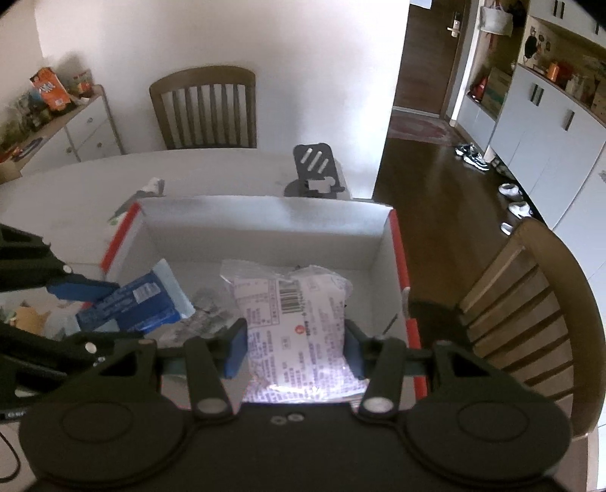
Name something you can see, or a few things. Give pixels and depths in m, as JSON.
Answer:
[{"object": "red box", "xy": [398, 242], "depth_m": 0.247}, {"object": "chair", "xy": [206, 110], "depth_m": 1.039}, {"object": "pale pouch", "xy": [299, 326], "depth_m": 0.130}]

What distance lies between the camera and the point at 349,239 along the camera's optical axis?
1.011 ft

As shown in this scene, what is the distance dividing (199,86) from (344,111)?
0.618 m

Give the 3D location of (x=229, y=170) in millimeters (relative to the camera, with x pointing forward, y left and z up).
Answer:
(482, 118, 159)

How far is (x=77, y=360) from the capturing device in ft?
0.347

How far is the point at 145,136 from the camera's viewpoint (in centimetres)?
113.8

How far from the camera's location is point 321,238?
0.310m

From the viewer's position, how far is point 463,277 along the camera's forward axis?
1272mm

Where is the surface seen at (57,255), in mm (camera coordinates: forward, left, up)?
(364, 418, 7)

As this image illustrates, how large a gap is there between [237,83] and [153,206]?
2.876 feet

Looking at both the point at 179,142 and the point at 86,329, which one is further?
the point at 179,142

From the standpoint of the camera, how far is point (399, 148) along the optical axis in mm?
1979

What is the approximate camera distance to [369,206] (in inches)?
10.59

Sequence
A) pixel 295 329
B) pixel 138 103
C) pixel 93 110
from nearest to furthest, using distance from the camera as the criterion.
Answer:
pixel 295 329, pixel 93 110, pixel 138 103

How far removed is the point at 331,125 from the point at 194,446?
4.120 feet

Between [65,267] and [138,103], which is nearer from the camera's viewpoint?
[65,267]

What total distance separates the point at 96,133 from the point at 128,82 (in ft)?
0.878

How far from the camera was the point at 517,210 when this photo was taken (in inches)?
59.69
